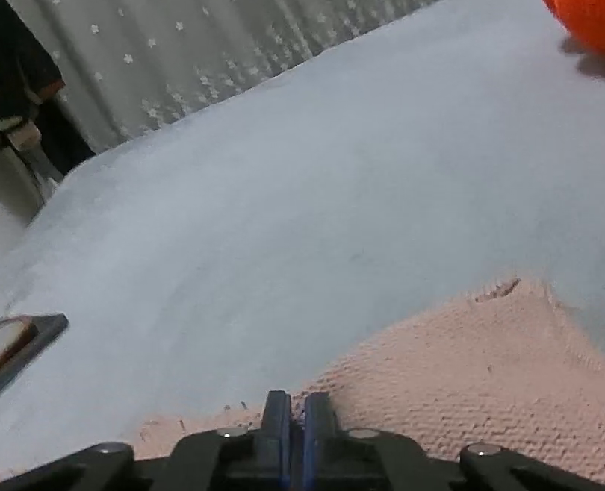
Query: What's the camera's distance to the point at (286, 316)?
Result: 299 millimeters
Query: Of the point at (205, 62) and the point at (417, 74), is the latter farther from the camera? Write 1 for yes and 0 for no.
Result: 0
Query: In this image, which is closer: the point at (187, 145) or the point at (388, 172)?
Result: The point at (388, 172)
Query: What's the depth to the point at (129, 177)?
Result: 977 millimeters
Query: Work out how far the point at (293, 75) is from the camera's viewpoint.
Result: 1100 millimeters
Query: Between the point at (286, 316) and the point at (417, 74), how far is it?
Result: 443 millimeters
